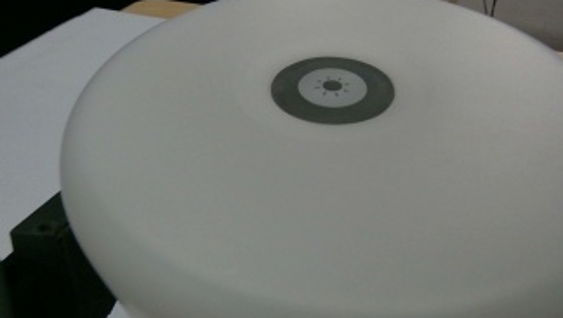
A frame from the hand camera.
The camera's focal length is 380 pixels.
How far is point <537, 32> from where the picture was taken? 159.4 centimetres.
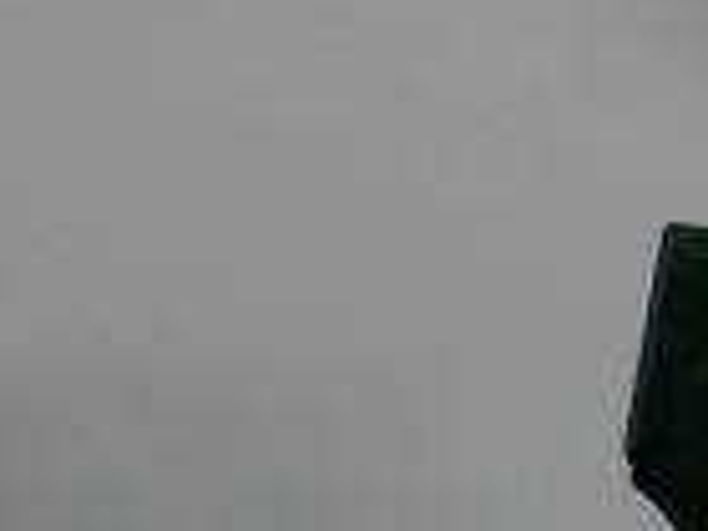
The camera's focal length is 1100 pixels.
How far is point <589, 12> from where the picture was taken? 30.8 centimetres.
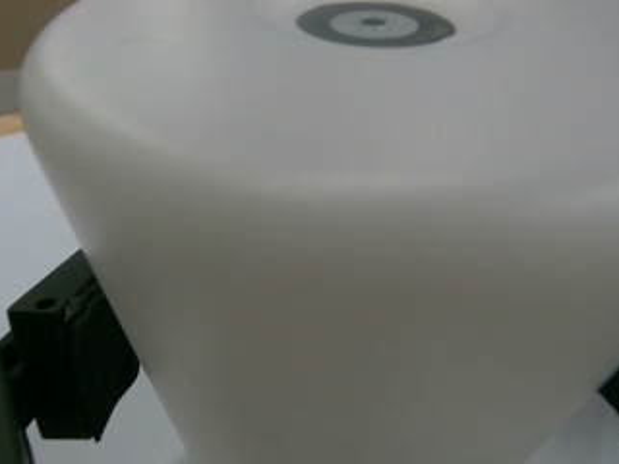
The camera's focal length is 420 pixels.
How far is point <2, 250> from where the picture was taken? 23.5 centimetres.
